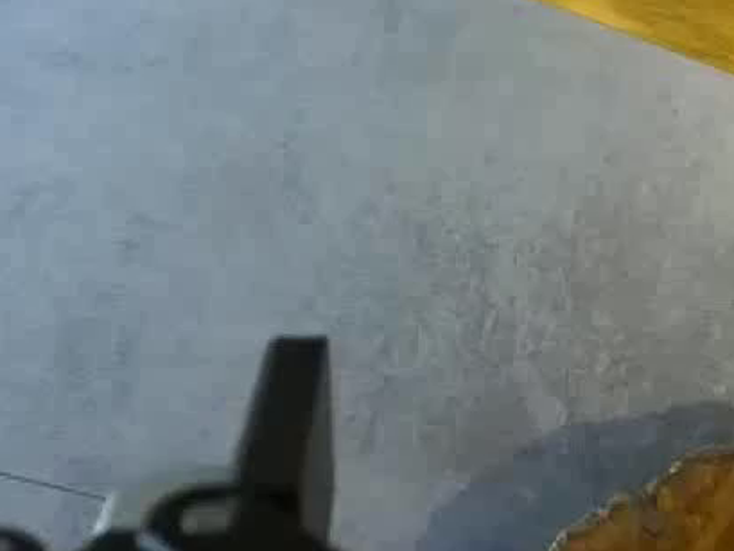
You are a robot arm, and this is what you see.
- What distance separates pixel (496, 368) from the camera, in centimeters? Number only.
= 51.1
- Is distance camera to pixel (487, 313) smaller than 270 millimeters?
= no
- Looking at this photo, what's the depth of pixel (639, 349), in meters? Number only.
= 0.520
